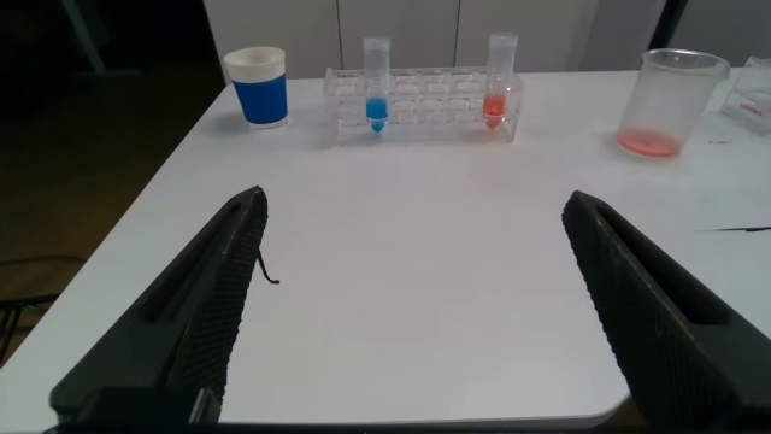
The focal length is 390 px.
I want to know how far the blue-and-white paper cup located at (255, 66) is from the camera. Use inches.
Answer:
18.8
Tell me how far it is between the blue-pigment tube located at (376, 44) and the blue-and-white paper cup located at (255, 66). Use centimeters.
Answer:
15.1
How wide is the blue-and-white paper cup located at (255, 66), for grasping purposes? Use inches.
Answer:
2.5
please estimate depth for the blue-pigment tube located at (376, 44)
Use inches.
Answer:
17.9
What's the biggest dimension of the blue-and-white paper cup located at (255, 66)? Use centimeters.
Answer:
10.9
